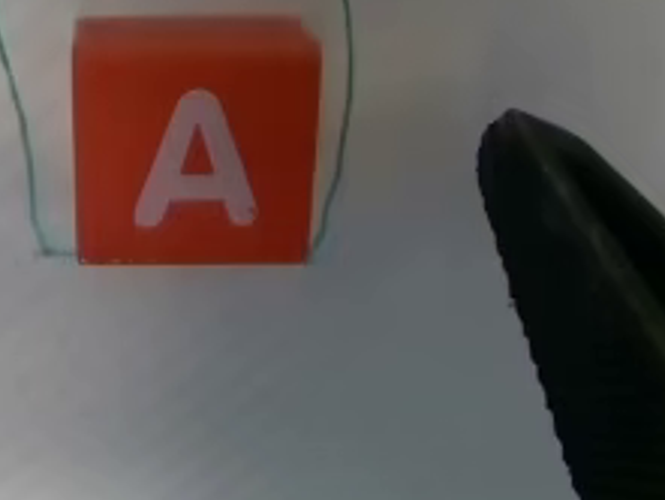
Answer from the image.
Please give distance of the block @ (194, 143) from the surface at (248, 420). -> Roughly 5.4 centimeters.
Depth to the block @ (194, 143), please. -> Roughly 11.7 centimeters.
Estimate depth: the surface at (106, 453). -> Roughly 15.2 centimeters.
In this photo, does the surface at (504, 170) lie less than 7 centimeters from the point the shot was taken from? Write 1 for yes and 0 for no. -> 0
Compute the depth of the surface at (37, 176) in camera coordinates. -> Roughly 13.0 centimeters.
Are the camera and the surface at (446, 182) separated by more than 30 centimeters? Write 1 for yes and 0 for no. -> 0
